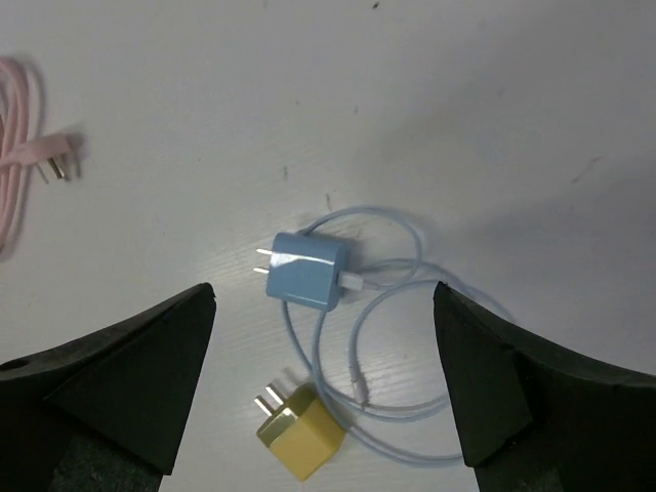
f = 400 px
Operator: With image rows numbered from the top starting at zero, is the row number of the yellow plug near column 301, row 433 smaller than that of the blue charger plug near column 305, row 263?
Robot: No
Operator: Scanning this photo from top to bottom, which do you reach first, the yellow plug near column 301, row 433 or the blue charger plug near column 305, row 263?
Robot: The blue charger plug
